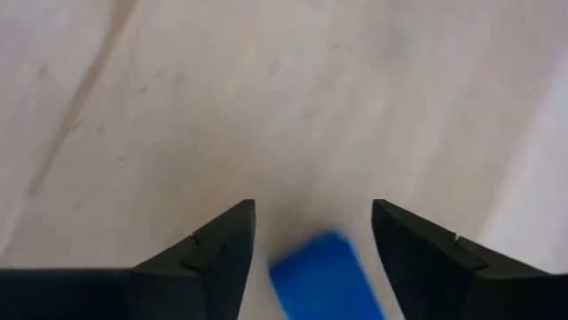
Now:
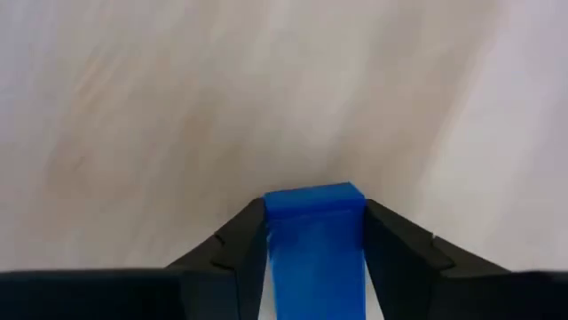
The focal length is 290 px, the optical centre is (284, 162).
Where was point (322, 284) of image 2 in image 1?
out of view
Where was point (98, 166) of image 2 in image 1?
hidden
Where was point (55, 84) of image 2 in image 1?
[190, 168]
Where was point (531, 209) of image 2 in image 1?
out of view
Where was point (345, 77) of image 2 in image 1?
[422, 173]
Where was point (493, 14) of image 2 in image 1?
[540, 125]
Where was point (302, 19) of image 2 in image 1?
[392, 123]
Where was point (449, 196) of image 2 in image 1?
hidden
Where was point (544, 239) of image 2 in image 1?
out of view
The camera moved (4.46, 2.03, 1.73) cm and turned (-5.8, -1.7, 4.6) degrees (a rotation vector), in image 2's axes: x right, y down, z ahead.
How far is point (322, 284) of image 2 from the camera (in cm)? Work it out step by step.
Match in image 1: out of view, so can't triangulate
Depth ≈ 10.4 cm
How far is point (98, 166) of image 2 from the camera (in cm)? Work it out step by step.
Match in image 1: hidden, so can't triangulate
Depth ≈ 10.4 cm
